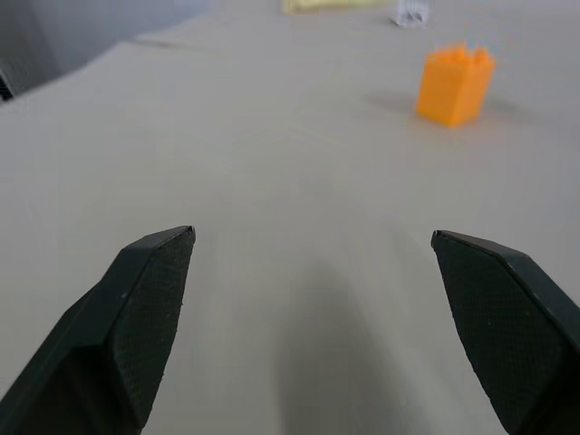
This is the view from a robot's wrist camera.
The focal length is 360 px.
From where the picture was taken, pixel x=390, y=337 is about 11.5cm away.
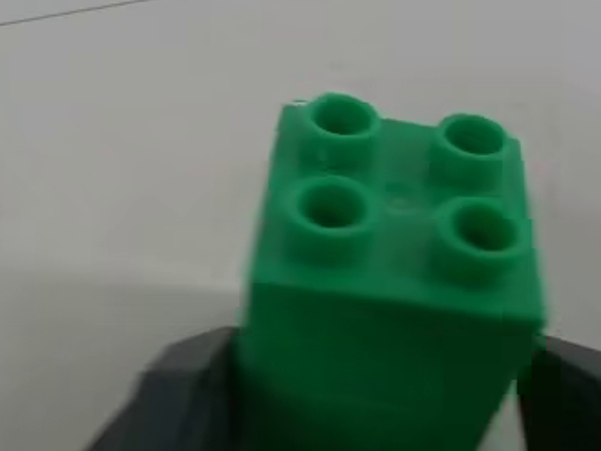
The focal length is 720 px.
From where the picture was taken, pixel x=210, y=329 is about 10.2cm away.
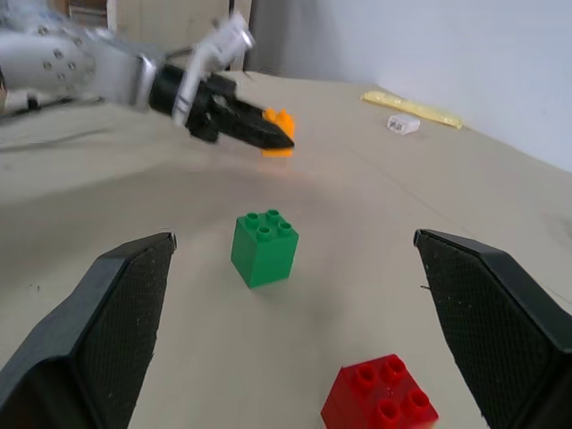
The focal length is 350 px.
From where the picture was taken, pixel x=532, y=225 is about 39.0cm away.
